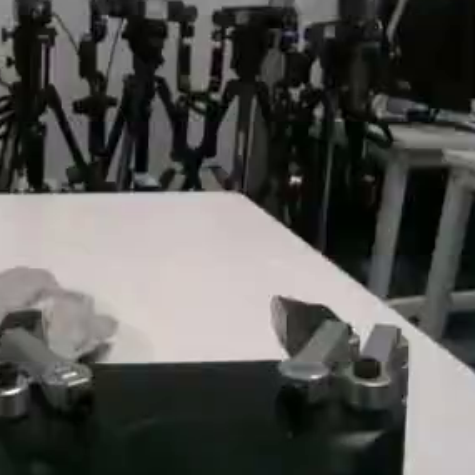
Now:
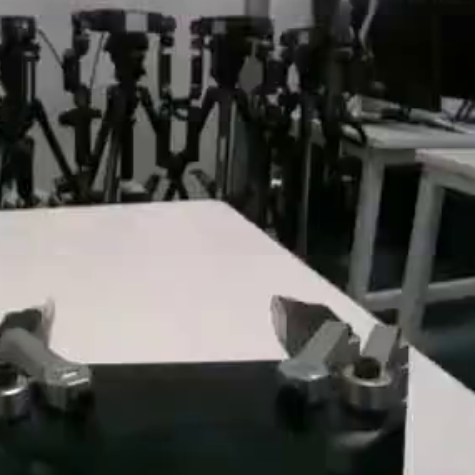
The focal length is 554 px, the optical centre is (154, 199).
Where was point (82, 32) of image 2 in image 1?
[100, 17]
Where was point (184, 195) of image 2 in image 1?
[200, 188]
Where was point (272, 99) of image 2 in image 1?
[294, 94]
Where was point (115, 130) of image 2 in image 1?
[131, 121]
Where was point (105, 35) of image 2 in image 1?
[124, 22]
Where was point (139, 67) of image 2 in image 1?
[157, 56]
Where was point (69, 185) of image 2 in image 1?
[81, 175]
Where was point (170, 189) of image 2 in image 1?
[186, 184]
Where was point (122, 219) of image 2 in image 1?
[135, 207]
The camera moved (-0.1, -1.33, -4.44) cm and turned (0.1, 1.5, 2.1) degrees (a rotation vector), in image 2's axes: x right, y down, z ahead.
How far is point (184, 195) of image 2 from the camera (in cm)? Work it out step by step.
Match in image 1: (200, 188)
Lens distortion: small
Without the rotation = (200, 188) rotated by (-0.1, -1.5, -2.1) degrees = (185, 188)
Disparity in y = 188 - 195 = -7 px, too small to triangulate
Estimated depth ≈ 147.2 cm
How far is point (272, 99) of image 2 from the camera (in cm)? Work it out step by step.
Match in image 1: (294, 94)
Lens distortion: small
Without the rotation = (294, 94) rotated by (-0.1, -1.5, -2.1) degrees = (275, 91)
Disparity in y = 91 - 99 = -8 px, too small to triangulate
Estimated depth ≈ 141.9 cm
